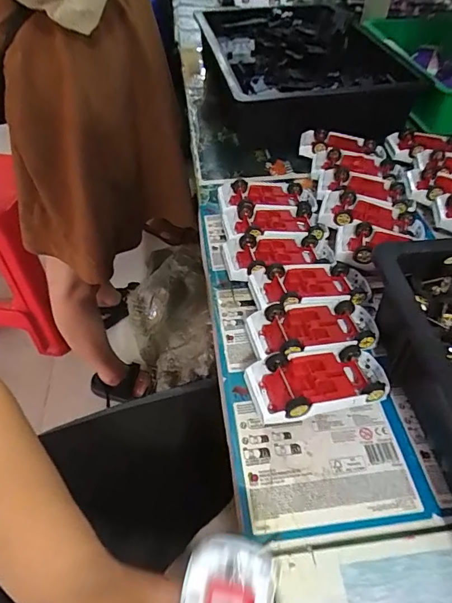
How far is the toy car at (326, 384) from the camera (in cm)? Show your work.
Endpoints: (250, 397), (380, 365)
Real size: about 11.9 cm
Size in pixels = sqrt((380 - 250)^2 + (397 - 365)^2) = 134 px
Focal length: about 420 px
Distance from the camera = focal length * real size / size in pixels = 420 * 11.9 / 134 = 37.3 cm
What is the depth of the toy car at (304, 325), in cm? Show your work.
Endpoints: (247, 333), (374, 322)
Real size: about 12.7 cm
Size in pixels = sqrt((374 - 247)^2 + (333 - 322)^2) = 127 px
Distance from the camera = focal length * real size / size in pixels = 420 * 12.7 / 127 = 42.0 cm
